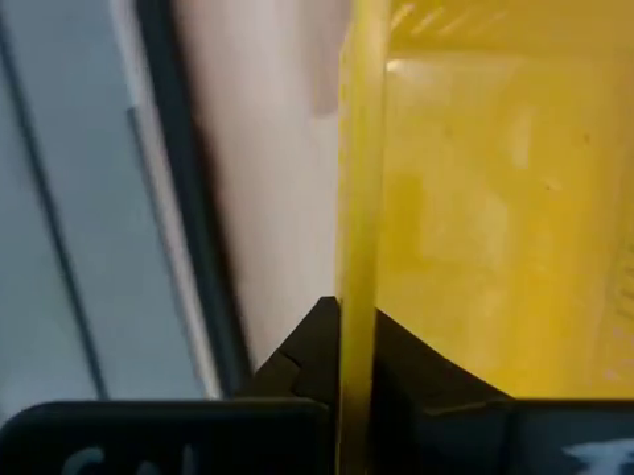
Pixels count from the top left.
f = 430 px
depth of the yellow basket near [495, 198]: 17.9 centimeters
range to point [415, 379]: 6.5 centimeters
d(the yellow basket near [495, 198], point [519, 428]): 15.7 centimeters
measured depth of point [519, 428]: 3.6 centimeters
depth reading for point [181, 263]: 26.1 centimeters
